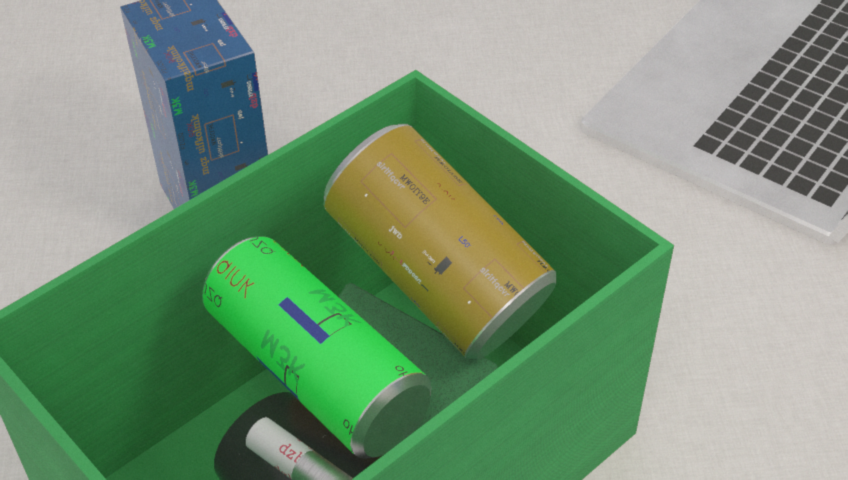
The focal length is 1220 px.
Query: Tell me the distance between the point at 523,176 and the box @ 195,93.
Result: 21.7 cm.
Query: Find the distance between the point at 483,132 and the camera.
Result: 70.7 cm.
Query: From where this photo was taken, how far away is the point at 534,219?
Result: 71.3 cm.
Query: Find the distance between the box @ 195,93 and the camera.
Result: 76.3 cm.
